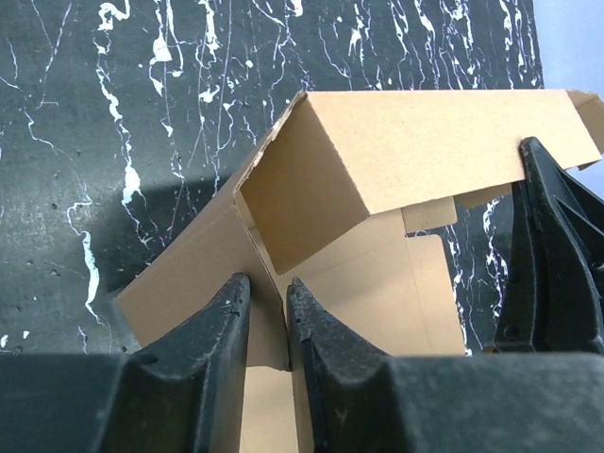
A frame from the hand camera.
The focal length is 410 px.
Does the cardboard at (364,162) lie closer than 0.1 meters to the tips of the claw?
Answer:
yes
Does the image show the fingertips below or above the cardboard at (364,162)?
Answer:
below
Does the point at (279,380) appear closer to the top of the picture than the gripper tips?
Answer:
no
